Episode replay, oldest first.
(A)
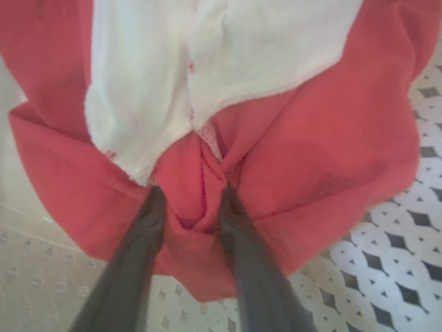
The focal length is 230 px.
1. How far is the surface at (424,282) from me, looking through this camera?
9.1 cm
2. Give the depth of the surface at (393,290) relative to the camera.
9.6 cm
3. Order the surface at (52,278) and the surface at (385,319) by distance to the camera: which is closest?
the surface at (385,319)
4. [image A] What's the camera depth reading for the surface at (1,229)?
11.9 cm
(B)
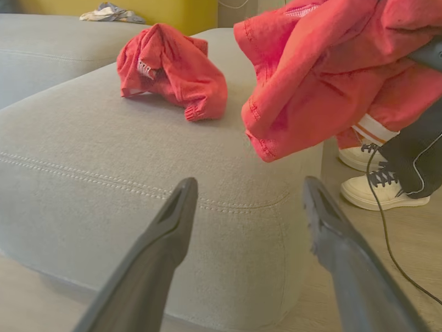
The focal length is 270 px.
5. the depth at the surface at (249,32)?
24.3 cm
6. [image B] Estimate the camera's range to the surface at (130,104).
45.3 cm
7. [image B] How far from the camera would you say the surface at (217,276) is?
34.0 cm
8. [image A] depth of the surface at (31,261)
12.6 cm
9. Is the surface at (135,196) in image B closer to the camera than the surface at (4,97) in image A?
nope
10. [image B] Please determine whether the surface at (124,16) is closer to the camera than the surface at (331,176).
nope
